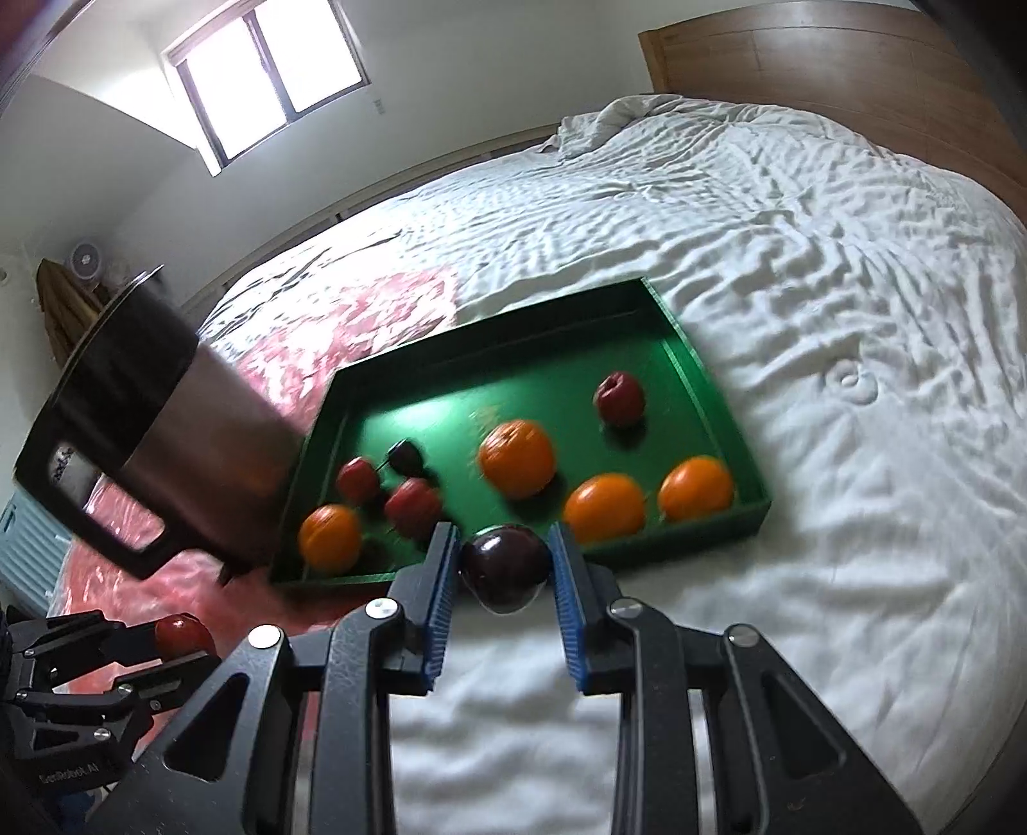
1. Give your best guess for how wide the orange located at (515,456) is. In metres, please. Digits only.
0.044
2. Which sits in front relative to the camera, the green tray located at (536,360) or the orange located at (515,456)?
orange
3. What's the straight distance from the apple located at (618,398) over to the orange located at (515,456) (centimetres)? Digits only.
7.4
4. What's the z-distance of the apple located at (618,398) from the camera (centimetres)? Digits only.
23.3
